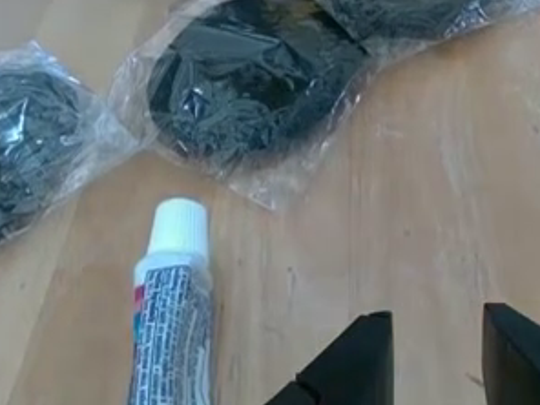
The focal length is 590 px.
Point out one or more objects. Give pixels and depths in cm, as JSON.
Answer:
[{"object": "small white tube", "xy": [170, 321], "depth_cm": 15.3}]

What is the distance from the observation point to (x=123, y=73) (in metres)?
0.260

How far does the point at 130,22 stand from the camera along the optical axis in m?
0.287

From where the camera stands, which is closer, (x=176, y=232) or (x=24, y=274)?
(x=176, y=232)

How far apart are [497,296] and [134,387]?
0.334 feet

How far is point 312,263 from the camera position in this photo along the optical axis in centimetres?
18.5

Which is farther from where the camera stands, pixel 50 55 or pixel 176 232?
pixel 50 55

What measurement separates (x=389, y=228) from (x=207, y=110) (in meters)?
0.084

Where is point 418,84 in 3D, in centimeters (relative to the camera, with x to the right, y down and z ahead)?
(5.9, -4.7, 23.0)

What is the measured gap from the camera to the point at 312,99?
22.6cm

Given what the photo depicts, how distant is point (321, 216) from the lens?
197mm

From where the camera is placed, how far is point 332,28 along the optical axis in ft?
0.815

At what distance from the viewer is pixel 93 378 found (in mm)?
174

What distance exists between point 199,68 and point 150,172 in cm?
4.8

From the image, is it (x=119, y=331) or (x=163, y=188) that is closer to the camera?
(x=119, y=331)

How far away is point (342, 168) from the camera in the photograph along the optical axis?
0.208 meters

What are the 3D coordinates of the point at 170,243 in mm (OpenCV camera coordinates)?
(-27, 11, 171)
